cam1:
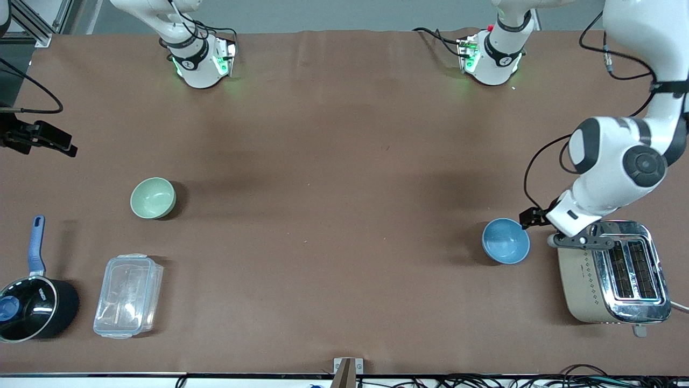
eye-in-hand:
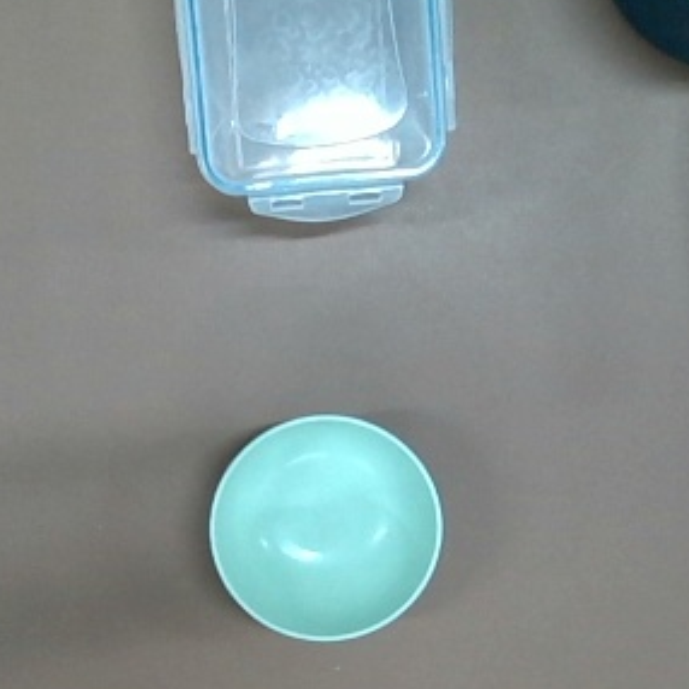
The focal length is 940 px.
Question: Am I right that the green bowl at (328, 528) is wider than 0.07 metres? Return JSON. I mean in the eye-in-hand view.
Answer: {"answer": true}

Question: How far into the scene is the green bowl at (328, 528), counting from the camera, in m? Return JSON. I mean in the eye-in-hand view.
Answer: {"answer_m": 0.593}

